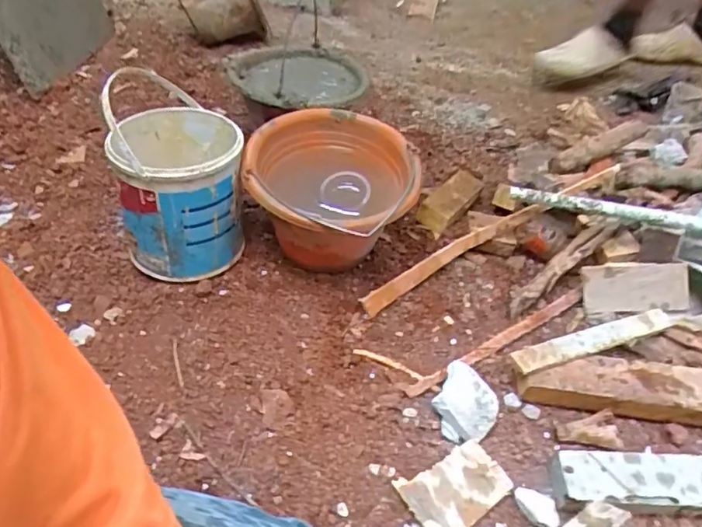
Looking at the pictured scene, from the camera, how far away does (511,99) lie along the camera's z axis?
1548 mm

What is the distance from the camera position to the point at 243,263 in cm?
88.5

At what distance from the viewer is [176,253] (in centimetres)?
79.0

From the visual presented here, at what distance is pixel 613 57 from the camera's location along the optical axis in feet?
5.536

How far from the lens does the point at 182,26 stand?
5.484ft

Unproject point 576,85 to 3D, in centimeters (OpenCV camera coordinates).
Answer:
(64.8, -51.2, 164.8)

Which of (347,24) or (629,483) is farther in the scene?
(347,24)

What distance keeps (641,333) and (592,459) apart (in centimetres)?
22.3

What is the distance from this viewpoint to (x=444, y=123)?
4.472 feet

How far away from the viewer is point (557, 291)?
899mm

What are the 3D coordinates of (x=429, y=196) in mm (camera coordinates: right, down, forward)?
(141, -121, 1012)

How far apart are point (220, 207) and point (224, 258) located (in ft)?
0.333

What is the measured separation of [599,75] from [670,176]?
2.498ft

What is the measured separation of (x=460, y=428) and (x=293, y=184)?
1.654 ft

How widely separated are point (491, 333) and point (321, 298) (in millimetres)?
256

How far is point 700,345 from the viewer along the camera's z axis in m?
0.784

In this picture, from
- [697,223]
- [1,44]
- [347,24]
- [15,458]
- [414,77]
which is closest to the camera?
[15,458]

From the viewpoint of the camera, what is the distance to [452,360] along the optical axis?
0.777m

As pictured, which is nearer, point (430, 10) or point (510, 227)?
point (510, 227)

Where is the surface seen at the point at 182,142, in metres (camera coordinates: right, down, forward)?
(-0.272, -0.195, 0.882)

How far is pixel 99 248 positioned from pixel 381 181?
48.9cm

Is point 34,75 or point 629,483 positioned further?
point 34,75

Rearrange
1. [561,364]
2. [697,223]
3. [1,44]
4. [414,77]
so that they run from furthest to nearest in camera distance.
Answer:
1. [414,77]
2. [1,44]
3. [697,223]
4. [561,364]
